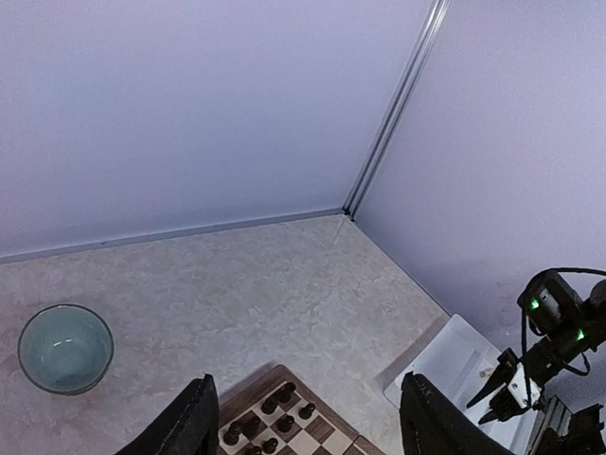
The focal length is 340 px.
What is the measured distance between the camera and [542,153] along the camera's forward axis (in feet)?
1.793

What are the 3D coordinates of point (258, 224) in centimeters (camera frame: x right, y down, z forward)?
(-10.0, -0.9, 74.2)

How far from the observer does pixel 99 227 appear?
0.520 meters

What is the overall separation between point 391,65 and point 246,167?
407 mm

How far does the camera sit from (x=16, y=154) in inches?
13.83

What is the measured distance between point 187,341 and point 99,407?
0.158 metres

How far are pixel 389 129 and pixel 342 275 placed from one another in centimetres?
39.6

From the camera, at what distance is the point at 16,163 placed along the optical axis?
1.172 ft

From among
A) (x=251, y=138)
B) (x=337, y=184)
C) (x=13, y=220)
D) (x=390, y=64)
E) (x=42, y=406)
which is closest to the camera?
(x=42, y=406)

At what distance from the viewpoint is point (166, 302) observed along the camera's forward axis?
1.548ft

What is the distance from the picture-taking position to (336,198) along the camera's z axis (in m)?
0.893

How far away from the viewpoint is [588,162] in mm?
473

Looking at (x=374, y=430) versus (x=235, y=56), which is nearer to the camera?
(x=374, y=430)

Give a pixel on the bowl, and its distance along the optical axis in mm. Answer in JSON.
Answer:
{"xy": [65, 348], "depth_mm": 322}

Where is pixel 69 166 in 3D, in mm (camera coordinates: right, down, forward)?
(-360, -95, 421)

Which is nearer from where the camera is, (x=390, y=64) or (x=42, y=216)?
(x=42, y=216)

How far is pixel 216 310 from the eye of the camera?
1.625 feet

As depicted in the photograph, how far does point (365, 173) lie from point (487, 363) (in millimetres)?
561
